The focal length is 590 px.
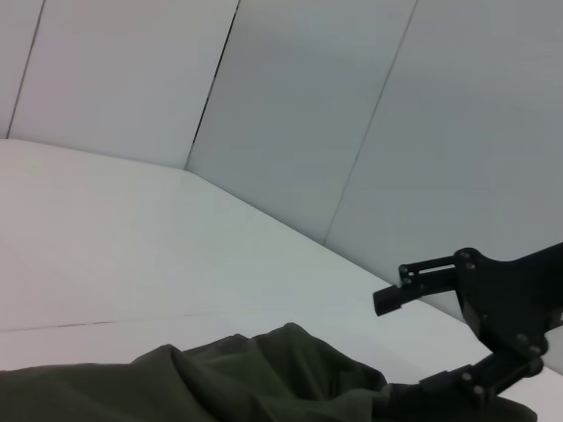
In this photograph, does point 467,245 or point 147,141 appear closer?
point 467,245

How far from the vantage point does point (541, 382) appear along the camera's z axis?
2.488 ft

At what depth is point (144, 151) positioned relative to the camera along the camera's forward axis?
1.158 m

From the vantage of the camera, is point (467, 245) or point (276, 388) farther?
point (467, 245)

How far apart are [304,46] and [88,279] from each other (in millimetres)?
679

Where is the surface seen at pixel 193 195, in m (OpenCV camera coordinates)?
(-0.157, -0.028, 1.063)

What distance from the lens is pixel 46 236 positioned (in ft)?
2.064

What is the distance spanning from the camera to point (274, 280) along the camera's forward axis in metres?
0.762

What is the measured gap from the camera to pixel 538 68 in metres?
0.856

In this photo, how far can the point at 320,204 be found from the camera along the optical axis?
3.486 feet

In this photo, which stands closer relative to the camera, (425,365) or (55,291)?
(55,291)

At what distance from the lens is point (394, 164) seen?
0.982m

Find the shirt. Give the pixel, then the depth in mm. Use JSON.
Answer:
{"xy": [224, 393], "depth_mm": 379}

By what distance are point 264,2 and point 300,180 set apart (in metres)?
0.353

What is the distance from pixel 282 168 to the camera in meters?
1.113

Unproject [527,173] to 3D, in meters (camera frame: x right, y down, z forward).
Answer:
(0.353, -0.054, 0.861)

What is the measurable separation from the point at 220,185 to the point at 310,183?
0.699ft

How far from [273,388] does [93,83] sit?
2.518ft
